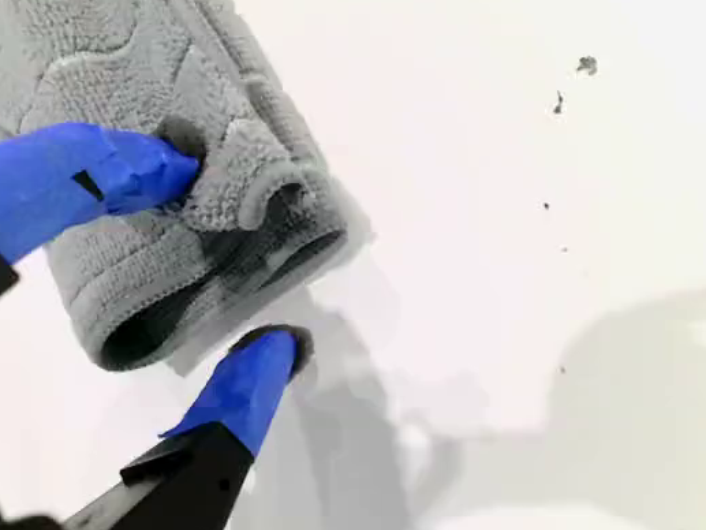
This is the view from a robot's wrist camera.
- Work out how far the towel at pixel (x=96, y=44) is from the camera's viewpoint. Round it.
- 13 cm
- What's the camera depth reading for the surface at (x=363, y=387)? Round it.
- 15 cm
- Depth of the surface at (x=294, y=12) from the viewer? Round it.
- 14 cm
- Tell me how far it is between the surface at (x=115, y=405) and the towel at pixel (x=96, y=44). Round it.
- 10 cm
- Which one is more in the foreground, the surface at (x=115, y=405) or the surface at (x=366, y=18)?
- the surface at (x=366, y=18)
- Quick one: depth of the surface at (x=669, y=164)? Round it.
- 12 cm
- What's the depth to the surface at (x=672, y=268)? Round it.
- 13 cm
- At what distance from the camera does the surface at (x=481, y=115) appear? Round it.
- 13 cm
